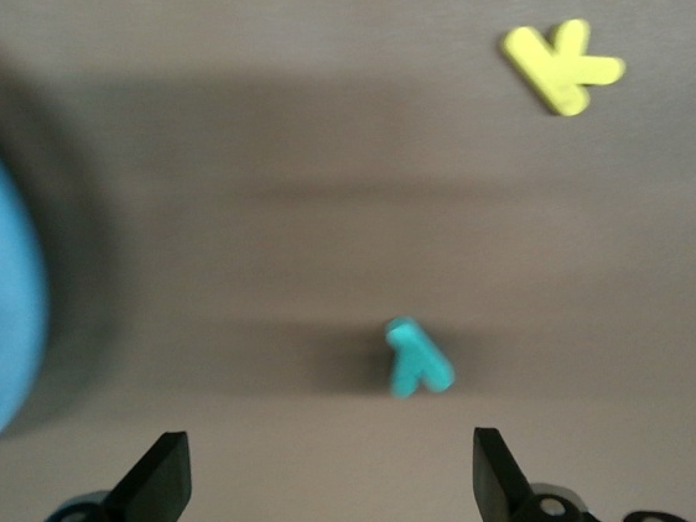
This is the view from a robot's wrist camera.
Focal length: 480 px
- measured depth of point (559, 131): 159mm
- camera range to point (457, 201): 170mm
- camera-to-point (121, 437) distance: 220mm
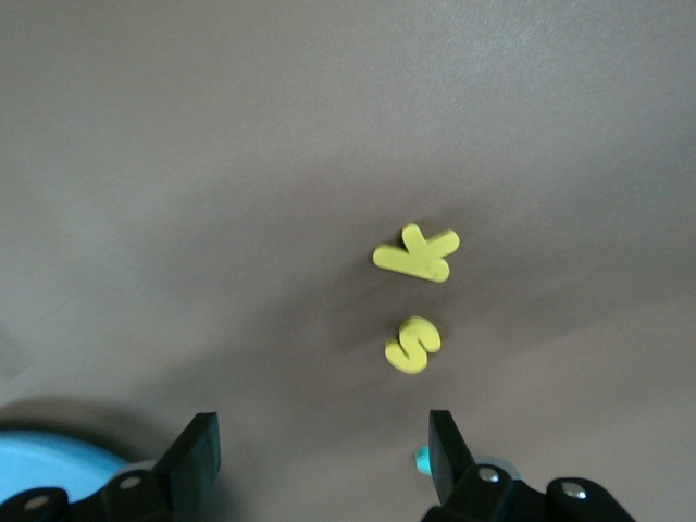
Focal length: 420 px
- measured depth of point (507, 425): 208mm
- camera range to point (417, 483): 222mm
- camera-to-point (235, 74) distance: 172mm
